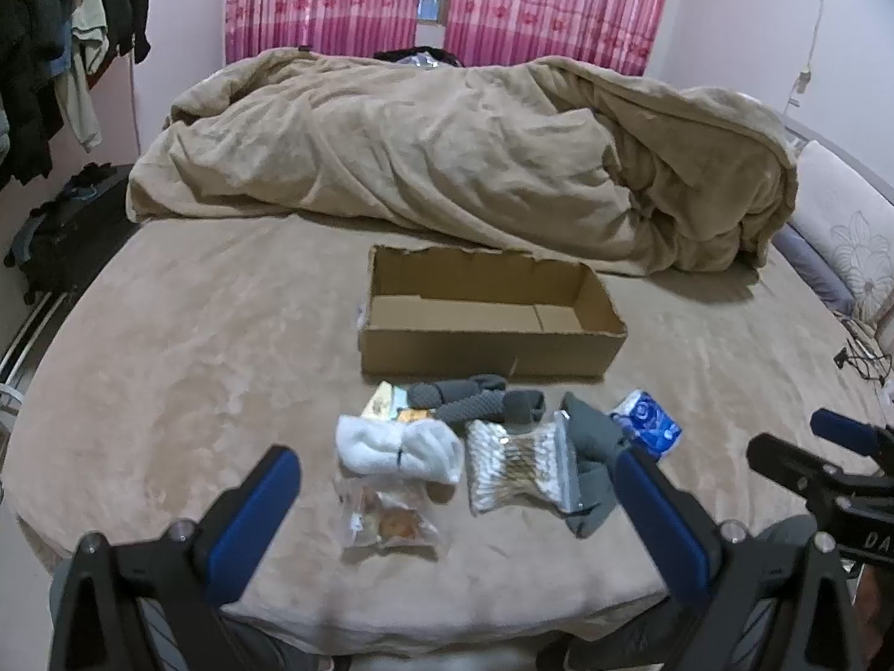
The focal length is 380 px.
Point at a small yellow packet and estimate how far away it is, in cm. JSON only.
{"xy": [387, 402], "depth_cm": 30.5}
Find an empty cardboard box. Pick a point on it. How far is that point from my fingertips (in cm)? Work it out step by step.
Where the fingertips would meet: pixel (453, 444), depth ≈ 13.1 cm
Empty cardboard box: pixel (488, 353), depth ≈ 33.8 cm
Forward = object depth - fingertip depth = 33.8 - 13.1 = 20.7 cm
Right of the fingertips ≈ 3.1 cm
Down from the fingertips ≈ -2.8 cm
Distance = √(forward² + right² + down²) = √(20.7² + 3.1² + (-2.8)²) = 21.1 cm
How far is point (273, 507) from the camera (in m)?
0.091
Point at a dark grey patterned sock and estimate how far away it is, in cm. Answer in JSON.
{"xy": [476, 405], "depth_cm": 30.0}
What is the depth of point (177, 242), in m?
0.452
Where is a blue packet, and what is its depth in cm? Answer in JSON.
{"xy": [646, 422], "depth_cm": 34.1}
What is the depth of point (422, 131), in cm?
47.6
